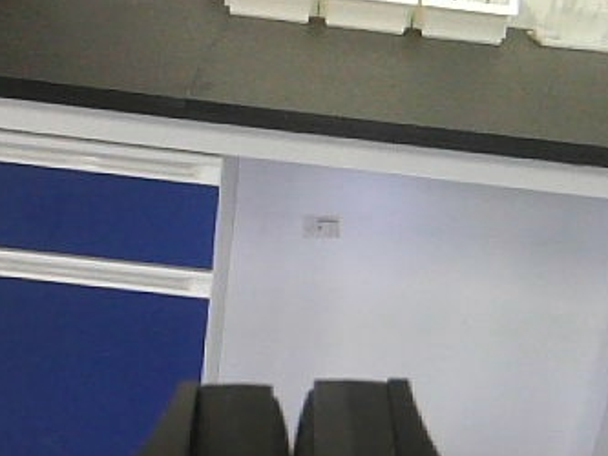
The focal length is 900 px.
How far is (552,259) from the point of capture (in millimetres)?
1435

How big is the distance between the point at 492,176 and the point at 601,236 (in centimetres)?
49.4

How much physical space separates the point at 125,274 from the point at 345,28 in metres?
0.591

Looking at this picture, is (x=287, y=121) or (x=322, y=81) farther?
(x=322, y=81)

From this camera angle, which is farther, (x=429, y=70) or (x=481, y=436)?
(x=481, y=436)

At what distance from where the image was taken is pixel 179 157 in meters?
1.005

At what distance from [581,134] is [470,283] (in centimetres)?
49.0

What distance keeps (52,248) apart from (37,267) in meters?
0.030

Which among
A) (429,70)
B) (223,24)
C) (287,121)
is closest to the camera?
(287,121)

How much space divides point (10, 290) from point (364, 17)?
2.315 ft

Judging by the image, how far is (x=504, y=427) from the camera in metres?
1.562

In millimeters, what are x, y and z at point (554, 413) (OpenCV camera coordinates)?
(423, 314, 1547)

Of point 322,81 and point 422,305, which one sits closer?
point 322,81

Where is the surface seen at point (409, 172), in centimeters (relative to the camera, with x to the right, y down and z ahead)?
(11.7, -6.2, 100.4)

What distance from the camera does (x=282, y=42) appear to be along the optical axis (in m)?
1.282

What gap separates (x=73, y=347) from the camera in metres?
1.098

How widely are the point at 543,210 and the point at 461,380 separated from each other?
32.7 centimetres

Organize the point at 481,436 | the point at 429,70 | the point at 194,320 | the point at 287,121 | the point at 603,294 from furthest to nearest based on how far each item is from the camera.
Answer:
the point at 481,436 → the point at 603,294 → the point at 429,70 → the point at 194,320 → the point at 287,121

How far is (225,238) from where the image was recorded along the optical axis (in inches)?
46.88

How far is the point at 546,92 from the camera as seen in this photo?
117.4 cm

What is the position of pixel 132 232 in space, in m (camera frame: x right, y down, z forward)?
(-0.199, 0.006, 1.042)

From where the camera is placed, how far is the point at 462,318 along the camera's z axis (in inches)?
58.25

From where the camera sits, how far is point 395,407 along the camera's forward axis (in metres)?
0.104
